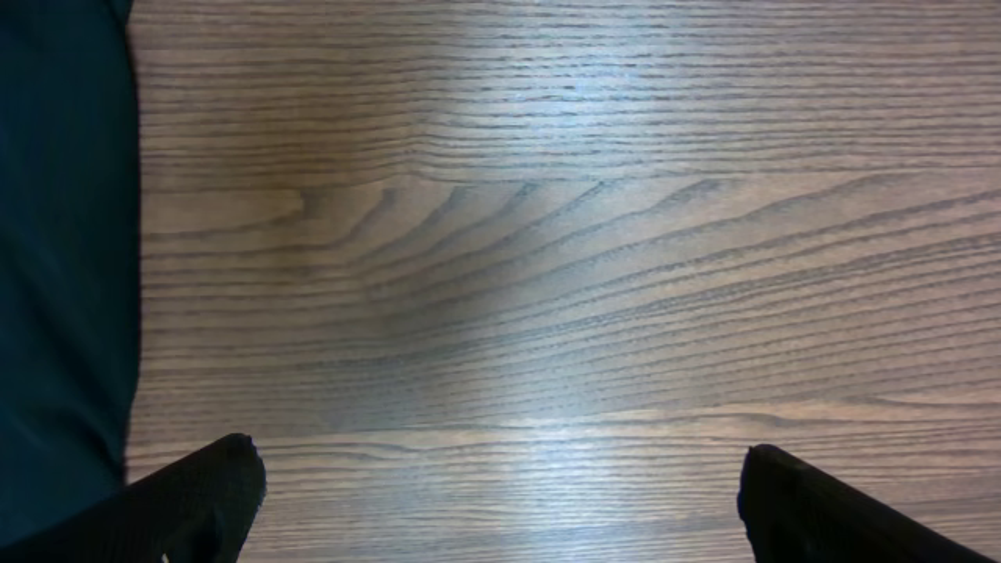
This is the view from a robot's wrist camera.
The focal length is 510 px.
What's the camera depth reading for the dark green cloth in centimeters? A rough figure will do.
20 cm
